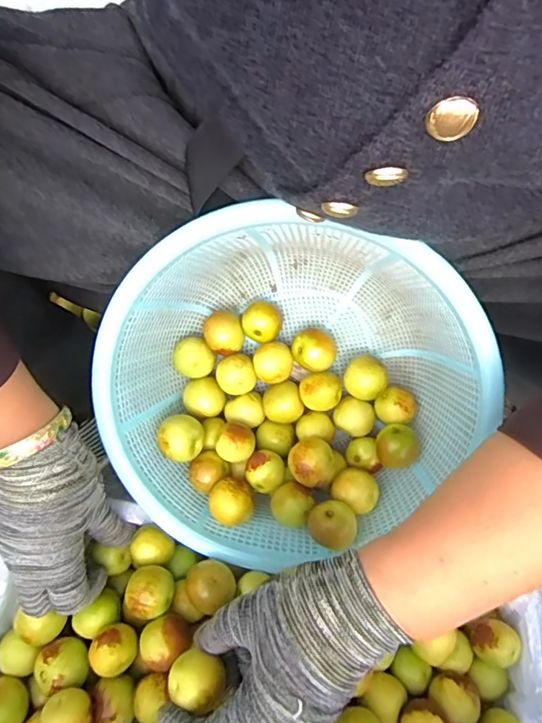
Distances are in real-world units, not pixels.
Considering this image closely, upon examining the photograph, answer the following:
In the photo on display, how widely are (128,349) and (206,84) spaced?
0.18 metres

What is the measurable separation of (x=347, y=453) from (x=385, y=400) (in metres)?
0.06

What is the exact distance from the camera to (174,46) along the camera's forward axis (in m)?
0.27

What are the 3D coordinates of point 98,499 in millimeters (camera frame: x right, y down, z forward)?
(-121, 97, 349)

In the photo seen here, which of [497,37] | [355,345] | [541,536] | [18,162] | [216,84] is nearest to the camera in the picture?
[497,37]

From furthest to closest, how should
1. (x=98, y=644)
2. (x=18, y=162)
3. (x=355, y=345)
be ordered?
(x=355, y=345) > (x=98, y=644) > (x=18, y=162)

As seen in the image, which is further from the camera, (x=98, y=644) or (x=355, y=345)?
(x=355, y=345)

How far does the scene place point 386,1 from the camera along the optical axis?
5.89 inches

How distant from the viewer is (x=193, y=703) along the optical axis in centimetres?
28.5

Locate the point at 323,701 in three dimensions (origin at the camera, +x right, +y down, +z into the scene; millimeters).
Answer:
(26, 169, 247)

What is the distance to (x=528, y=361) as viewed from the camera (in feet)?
1.15

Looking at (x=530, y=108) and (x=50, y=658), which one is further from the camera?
(x=50, y=658)

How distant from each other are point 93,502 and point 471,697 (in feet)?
0.97

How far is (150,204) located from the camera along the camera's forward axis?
13.60 inches

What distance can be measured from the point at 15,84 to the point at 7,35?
37 mm

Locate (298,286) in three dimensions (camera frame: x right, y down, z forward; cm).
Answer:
(2.2, -6.1, 40.7)

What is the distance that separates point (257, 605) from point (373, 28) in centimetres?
26.9

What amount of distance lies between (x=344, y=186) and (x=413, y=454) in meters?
0.24

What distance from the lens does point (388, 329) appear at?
40.5cm

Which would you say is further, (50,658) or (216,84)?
(50,658)

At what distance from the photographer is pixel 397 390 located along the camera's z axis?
395mm

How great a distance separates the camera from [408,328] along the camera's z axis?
0.39 metres

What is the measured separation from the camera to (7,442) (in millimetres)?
303
